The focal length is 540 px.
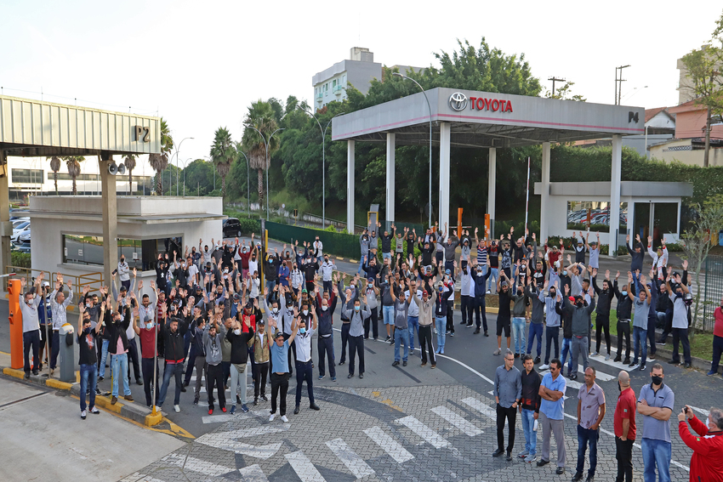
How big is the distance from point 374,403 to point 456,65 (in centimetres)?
3385

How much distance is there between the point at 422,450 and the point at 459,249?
883 inches

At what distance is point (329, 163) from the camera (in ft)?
187

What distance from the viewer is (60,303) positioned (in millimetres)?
12125

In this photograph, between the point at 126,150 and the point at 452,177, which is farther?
the point at 452,177

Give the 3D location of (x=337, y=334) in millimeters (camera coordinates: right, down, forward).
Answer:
(-726, 2801, 16312)

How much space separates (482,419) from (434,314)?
3813 millimetres

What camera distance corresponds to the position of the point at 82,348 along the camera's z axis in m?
10.1

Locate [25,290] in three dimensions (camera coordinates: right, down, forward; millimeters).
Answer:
(-12250, 1801, 19891)

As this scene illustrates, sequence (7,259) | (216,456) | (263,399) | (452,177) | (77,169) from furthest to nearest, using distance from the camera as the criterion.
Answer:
(77,169) > (452,177) > (7,259) > (263,399) > (216,456)

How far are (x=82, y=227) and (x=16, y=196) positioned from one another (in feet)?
219

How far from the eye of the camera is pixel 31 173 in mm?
76688

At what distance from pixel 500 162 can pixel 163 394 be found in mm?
35276

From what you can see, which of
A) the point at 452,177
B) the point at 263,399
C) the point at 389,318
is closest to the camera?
the point at 263,399

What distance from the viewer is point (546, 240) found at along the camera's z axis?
34.4 meters

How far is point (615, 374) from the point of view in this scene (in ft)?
39.1

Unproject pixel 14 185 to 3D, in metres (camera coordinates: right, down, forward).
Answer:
(-47.87, -7.62, 75.06)

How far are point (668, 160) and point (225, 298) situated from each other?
41249 mm

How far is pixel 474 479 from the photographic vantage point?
7867 mm

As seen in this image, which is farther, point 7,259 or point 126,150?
point 7,259

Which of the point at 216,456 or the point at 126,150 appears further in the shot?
the point at 126,150

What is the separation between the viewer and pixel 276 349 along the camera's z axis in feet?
32.6

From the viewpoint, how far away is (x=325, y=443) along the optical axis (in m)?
9.06
